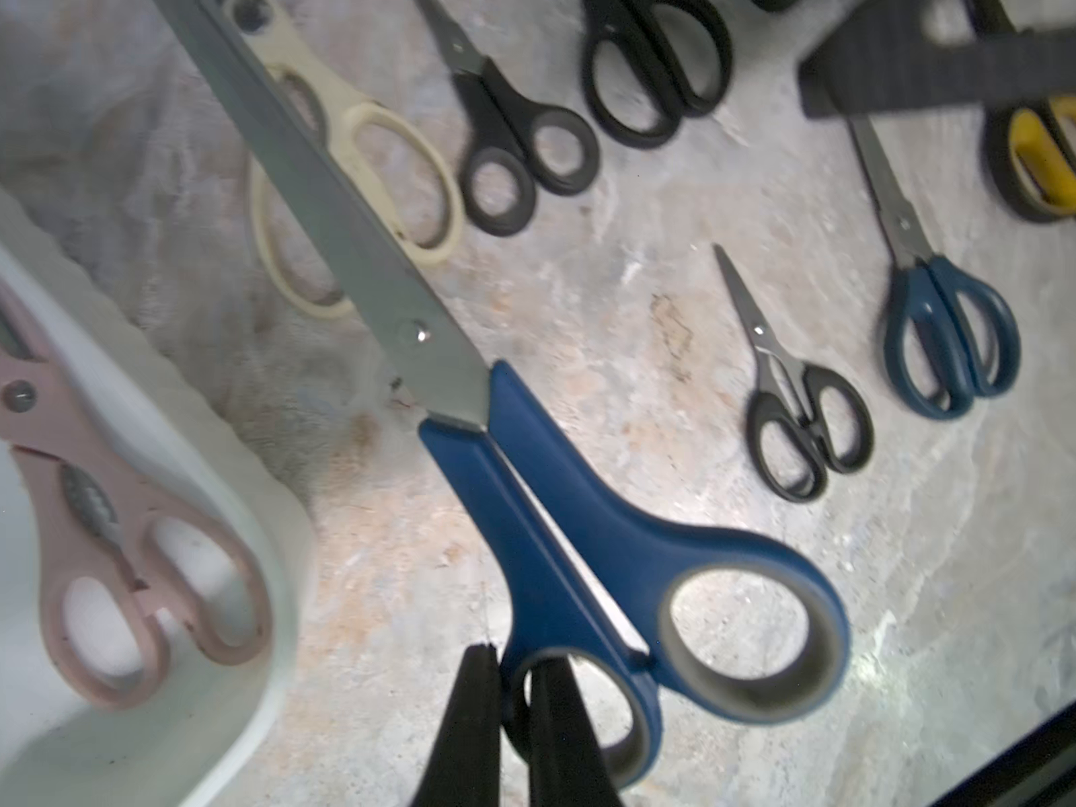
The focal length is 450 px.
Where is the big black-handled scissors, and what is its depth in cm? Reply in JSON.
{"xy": [659, 65], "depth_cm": 19.9}
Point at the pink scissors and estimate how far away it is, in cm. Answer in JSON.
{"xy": [5, 354], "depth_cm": 16.7}
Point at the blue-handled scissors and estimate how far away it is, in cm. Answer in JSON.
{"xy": [489, 430], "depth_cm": 9.0}
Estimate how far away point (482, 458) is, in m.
0.089
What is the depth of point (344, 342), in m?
0.191
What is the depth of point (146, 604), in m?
0.174
